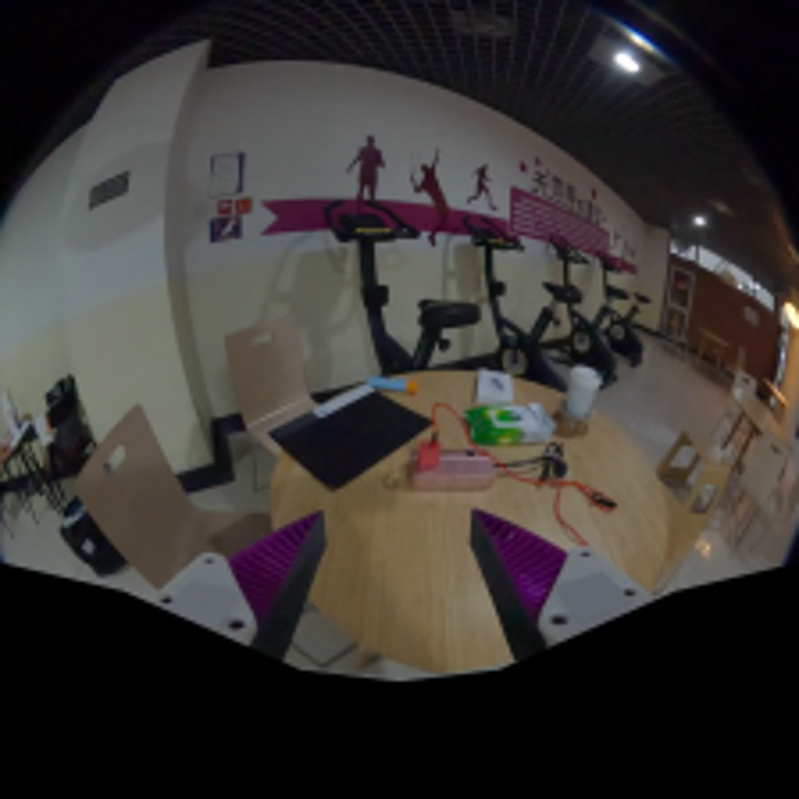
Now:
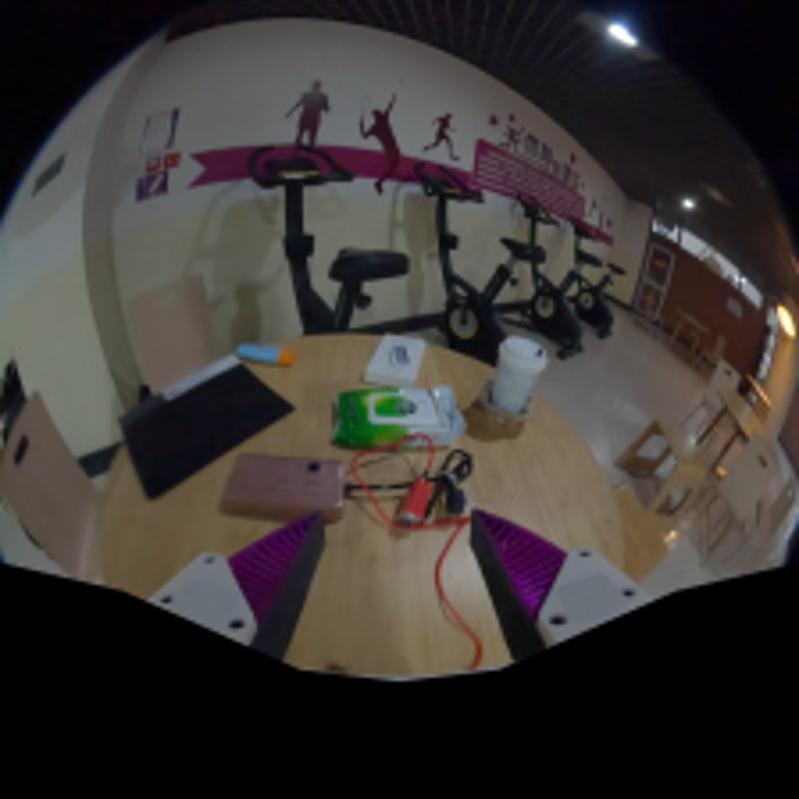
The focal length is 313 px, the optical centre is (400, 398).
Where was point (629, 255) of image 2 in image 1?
[652, 281]
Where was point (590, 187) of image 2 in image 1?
[611, 219]
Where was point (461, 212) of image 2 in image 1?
[505, 260]
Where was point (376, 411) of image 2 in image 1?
[497, 419]
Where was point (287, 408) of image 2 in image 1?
[428, 422]
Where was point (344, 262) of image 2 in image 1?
[430, 311]
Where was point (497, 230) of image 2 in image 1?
[536, 274]
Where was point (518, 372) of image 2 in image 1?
[585, 389]
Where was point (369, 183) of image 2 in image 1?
[424, 236]
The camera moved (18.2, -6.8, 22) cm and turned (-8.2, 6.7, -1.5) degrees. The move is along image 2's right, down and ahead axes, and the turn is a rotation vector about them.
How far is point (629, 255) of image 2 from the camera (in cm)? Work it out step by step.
Same point in image 1: (652, 281)
Lens distortion: too large to triangulate
Depth ~ 493.5 cm
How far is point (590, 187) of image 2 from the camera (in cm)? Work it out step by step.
Same point in image 1: (611, 219)
Lens distortion: too large to triangulate
Depth ~ 323.8 cm
